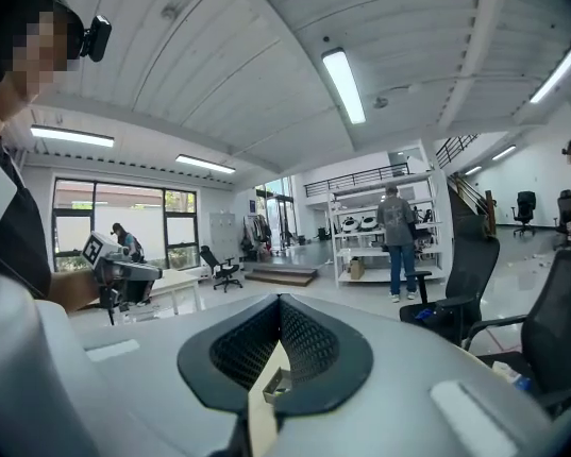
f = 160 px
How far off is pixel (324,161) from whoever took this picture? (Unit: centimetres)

It's about 353.1 cm away.

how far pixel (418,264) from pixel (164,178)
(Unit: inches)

About 231.7 in.

